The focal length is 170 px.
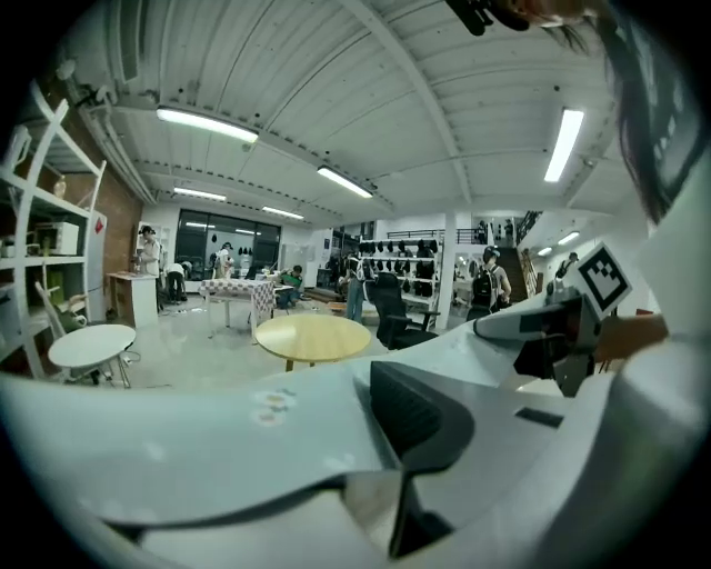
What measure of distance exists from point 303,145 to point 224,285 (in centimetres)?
229.7

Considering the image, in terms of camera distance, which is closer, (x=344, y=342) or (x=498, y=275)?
(x=344, y=342)

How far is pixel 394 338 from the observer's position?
1.463m

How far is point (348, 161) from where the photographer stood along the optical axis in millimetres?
2480

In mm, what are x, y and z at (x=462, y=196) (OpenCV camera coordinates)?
(2350, -1908, 3073)

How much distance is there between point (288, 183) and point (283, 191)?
1.635ft

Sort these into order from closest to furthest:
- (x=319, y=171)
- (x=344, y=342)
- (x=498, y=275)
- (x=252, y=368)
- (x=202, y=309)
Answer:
(x=344, y=342) → (x=252, y=368) → (x=498, y=275) → (x=319, y=171) → (x=202, y=309)

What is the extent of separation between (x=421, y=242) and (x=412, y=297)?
3.712 feet

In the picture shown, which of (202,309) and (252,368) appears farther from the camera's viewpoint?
(202,309)

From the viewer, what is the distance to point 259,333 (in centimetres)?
71.4

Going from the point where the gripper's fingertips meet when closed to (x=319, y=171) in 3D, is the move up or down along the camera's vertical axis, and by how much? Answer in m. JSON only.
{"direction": "up", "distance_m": 1.743}

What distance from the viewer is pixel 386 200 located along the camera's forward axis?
12.954 feet

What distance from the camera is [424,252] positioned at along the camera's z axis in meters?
3.273

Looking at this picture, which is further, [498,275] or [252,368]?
[498,275]

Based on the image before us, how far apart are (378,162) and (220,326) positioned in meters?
3.794

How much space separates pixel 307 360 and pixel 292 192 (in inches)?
171.99

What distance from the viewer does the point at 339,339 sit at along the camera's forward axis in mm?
787

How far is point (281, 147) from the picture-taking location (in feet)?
6.148

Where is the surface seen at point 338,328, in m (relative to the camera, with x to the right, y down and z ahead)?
(-0.100, 0.263, 0.942)

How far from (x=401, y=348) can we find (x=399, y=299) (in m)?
0.654

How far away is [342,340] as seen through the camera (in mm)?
782

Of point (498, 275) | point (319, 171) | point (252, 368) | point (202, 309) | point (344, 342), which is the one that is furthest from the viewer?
point (202, 309)

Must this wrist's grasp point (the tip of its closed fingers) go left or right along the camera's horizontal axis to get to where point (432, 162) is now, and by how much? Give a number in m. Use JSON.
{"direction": "right", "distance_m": 1.178}

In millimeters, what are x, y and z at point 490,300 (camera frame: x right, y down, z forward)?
(1808, 239, 1888)

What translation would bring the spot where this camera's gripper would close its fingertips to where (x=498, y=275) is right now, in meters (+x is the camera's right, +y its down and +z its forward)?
(1.869, -0.156, 1.706)

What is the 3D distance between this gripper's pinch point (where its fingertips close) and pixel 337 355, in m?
0.580

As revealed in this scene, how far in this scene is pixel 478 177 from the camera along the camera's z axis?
7.376ft
